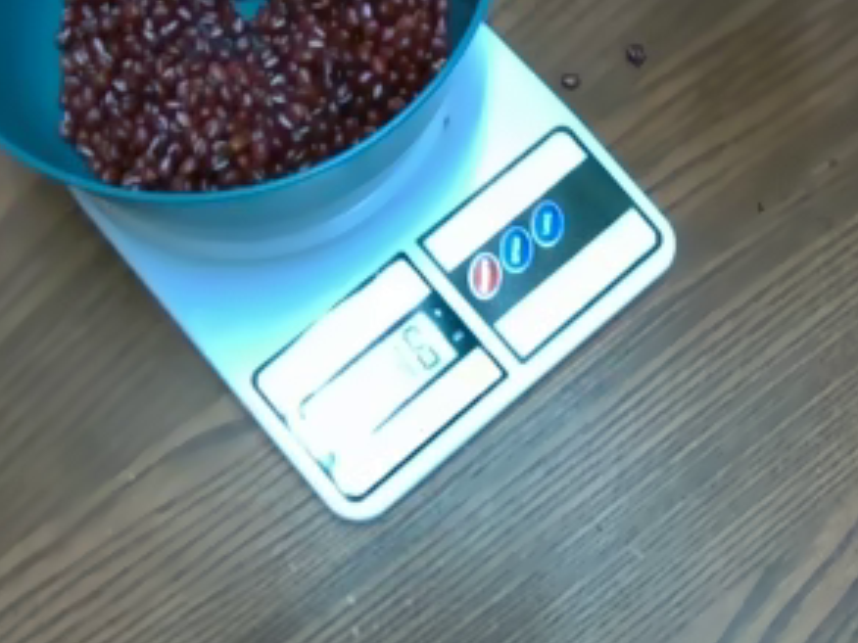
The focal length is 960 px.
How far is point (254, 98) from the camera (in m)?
0.304
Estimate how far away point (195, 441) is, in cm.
33.9
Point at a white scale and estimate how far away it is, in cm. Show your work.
Position in the image: (377, 312)
Edge pixels: (215, 365), (549, 92)
Size in pixels = √((549 − 215)² + (365 − 92)²) = 431 px
Actual size ≈ 15.2 cm
Distance from the camera = focal length × actual size / size in pixels = 960 × 15.2 / 431 = 33.9 cm
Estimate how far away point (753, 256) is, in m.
0.350
